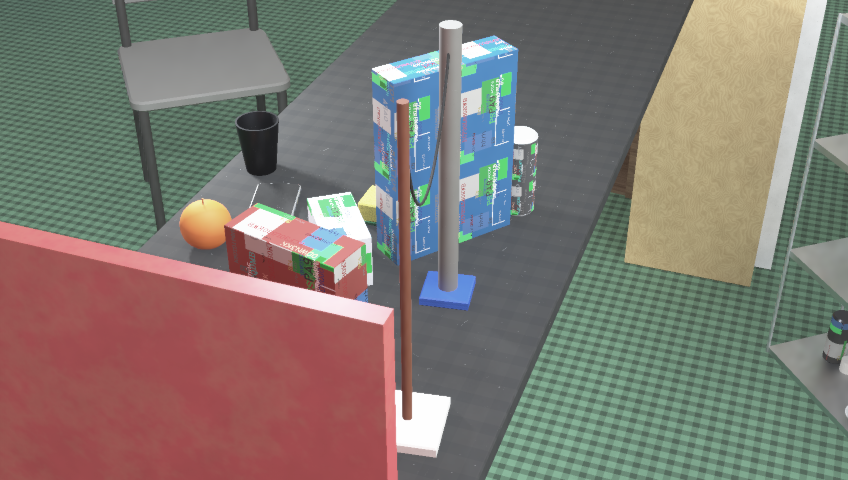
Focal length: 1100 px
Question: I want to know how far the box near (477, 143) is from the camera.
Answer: 1.56 meters

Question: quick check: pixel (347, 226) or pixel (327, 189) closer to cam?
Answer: pixel (347, 226)

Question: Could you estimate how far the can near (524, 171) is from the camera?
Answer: 1.65 meters

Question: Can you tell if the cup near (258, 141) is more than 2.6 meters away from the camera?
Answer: no

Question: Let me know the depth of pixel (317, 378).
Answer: 0.83 meters

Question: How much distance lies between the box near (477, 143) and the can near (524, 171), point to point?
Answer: 0.12 meters

